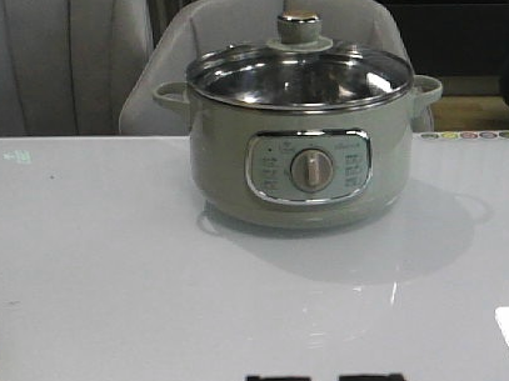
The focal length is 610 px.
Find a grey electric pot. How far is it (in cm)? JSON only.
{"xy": [299, 120], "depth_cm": 56.4}
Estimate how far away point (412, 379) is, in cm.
46.4
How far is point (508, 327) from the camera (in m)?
0.520
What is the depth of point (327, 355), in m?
0.481
